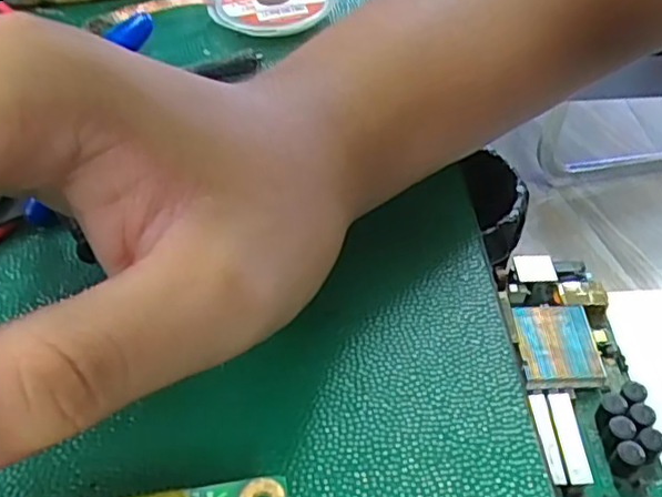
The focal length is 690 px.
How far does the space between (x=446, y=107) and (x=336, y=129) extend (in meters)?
0.04

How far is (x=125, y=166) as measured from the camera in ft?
0.41

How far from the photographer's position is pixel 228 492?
0.12 meters

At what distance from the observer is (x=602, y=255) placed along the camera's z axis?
1257mm

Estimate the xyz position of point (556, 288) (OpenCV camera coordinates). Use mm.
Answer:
(307, 55, 923)

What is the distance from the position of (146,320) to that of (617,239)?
1.32 metres

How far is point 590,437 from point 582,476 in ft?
0.25

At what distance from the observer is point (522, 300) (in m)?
0.93

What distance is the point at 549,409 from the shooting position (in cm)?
78.4

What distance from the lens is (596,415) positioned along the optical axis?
79.9cm

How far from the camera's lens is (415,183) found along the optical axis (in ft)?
0.65

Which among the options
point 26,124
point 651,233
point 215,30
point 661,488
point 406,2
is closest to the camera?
point 26,124

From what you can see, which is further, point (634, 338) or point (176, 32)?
point (634, 338)

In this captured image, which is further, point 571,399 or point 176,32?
point 571,399

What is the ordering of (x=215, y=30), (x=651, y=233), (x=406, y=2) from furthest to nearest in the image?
1. (x=651, y=233)
2. (x=215, y=30)
3. (x=406, y=2)

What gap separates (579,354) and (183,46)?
68.7 cm

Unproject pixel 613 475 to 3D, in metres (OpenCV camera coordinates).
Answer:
(0.315, 0.253, 0.750)

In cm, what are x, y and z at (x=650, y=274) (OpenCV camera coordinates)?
(60.1, 4.9, 126.7)

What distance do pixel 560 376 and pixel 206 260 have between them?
0.77m

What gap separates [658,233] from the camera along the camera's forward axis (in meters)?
1.33

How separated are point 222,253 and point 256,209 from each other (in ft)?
0.05

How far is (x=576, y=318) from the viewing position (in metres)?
0.88
